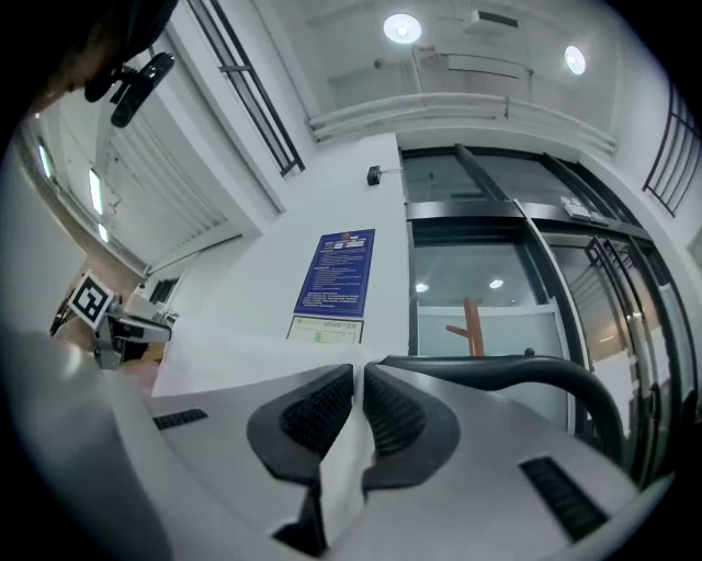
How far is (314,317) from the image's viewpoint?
2.010 ft

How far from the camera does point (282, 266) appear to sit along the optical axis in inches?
33.52

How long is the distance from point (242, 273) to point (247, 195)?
58.2 centimetres

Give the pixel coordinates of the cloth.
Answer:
(343,466)

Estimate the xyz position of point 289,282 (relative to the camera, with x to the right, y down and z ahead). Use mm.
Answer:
(-322, -2, 765)

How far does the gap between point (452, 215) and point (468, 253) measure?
0.989 feet

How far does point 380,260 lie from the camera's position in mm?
674

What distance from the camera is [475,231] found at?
41.63 inches

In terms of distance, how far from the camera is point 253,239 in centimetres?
118.7

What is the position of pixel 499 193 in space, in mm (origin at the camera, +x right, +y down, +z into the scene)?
(1307, -814, 1117)

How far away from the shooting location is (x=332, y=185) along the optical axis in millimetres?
1261

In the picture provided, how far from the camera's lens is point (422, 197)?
1640 mm

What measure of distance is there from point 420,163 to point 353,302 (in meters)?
2.585

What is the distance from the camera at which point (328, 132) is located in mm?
2201

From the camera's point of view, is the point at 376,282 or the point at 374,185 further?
the point at 374,185

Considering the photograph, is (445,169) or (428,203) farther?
(445,169)

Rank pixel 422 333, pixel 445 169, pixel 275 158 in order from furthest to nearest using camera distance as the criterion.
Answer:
pixel 445 169
pixel 275 158
pixel 422 333

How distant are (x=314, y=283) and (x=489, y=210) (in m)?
1.318
